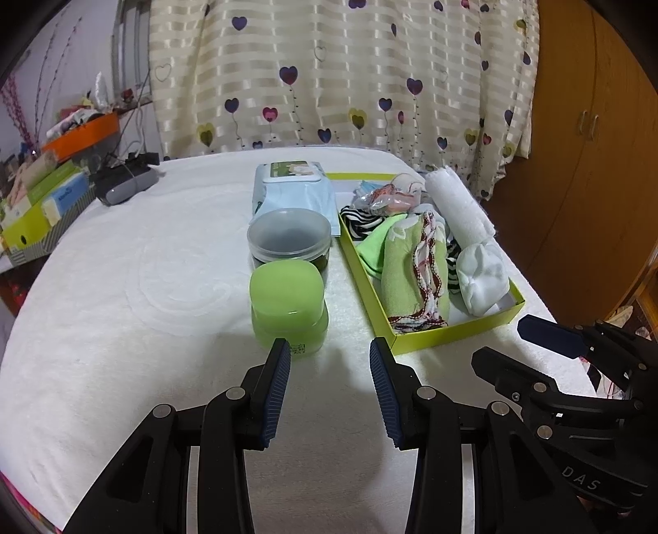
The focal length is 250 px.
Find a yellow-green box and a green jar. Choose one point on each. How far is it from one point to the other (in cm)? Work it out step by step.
Yellow-green box: at (401, 344), depth ≈ 17.4 cm
Green jar: at (286, 290), depth ≈ 15.5 cm
Gap in the image plane ≈ 8.8 cm
Depth gap = 17.4 - 15.5 = 1.9 cm
Total distance = sqrt(gap in the image plane^2 + depth gap^2) = sqrt(8.8^2 + 1.9^2) = 9.0 cm
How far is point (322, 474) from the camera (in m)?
0.124
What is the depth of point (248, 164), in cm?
46.7
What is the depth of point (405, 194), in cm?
23.8
